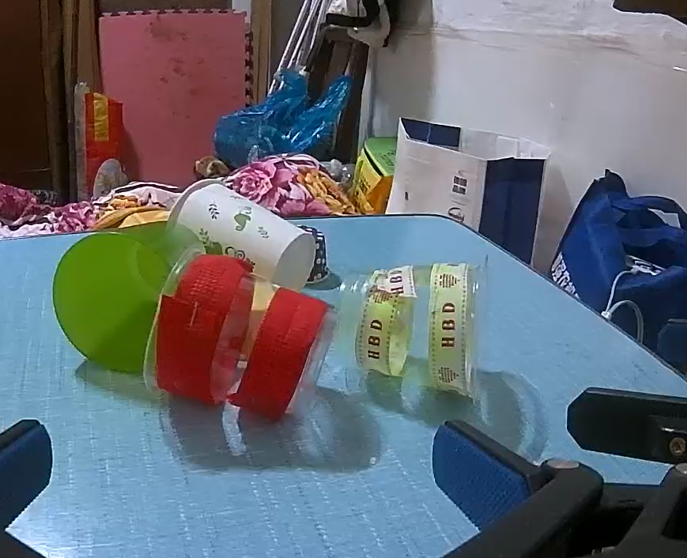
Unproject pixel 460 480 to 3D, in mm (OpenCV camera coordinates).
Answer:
(29, 47, 132)

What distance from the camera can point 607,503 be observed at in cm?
8.9

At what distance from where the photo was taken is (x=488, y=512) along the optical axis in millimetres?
118

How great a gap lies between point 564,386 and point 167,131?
281.6cm

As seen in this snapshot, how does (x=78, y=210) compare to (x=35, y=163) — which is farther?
(x=35, y=163)

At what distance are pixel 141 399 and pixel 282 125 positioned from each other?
149.5cm

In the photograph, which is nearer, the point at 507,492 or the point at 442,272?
the point at 507,492

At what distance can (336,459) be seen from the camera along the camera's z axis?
259 mm

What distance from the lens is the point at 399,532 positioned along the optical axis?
0.728ft

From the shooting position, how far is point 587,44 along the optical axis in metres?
0.888

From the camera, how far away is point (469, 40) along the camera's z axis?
1231 millimetres

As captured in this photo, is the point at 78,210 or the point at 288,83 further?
the point at 288,83

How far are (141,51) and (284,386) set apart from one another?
282.4cm

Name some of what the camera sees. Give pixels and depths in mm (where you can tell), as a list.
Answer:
- white leaf-print paper cup [250,241]
- green cup [103,304]: 290 mm

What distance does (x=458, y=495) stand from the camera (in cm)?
13.3

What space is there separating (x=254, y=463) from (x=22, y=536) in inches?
4.13

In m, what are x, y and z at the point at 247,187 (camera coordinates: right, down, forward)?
(-0.220, -0.212, 1.343)

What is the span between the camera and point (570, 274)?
31.21 inches
